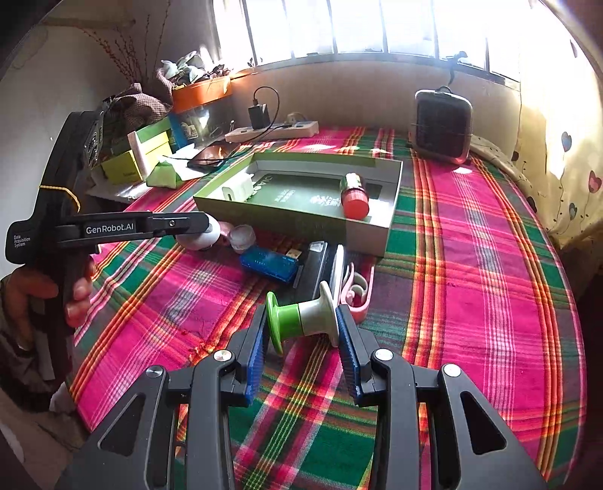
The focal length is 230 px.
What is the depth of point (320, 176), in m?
0.330
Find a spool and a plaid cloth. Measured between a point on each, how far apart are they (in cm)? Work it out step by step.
Spool: pixel (312, 317), depth: about 10.6 cm
Plaid cloth: pixel (472, 290), depth: about 16.1 cm
Difference across the image: about 14.5 cm
Depth difference = 16.1 - 10.6 = 5.5 cm
Straight-line distance = sqrt(difference across the image^2 + depth difference^2) = sqrt(14.5^2 + 5.5^2) = 15.5 cm
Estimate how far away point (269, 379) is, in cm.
14.0
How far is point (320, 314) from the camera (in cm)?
10.6
